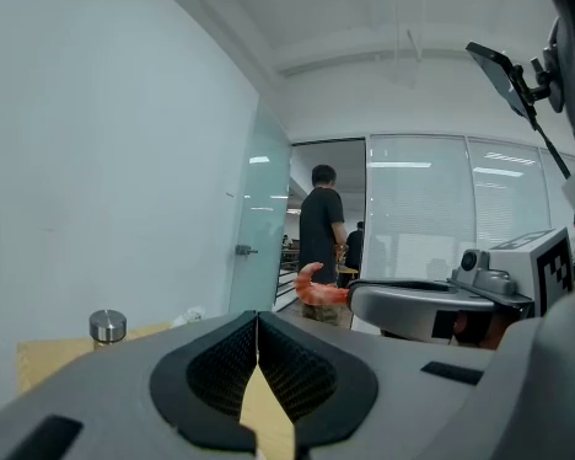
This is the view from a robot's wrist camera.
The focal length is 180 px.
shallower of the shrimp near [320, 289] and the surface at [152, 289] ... The shrimp near [320, 289]
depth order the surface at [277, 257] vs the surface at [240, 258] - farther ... The surface at [277, 257]
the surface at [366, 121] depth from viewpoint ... 1.84 m
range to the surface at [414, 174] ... 1.65 m
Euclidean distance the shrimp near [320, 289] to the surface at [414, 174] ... 2.02 m
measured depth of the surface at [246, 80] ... 1.31 m
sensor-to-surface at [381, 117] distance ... 1.78 m
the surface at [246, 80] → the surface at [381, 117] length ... 1.47 m
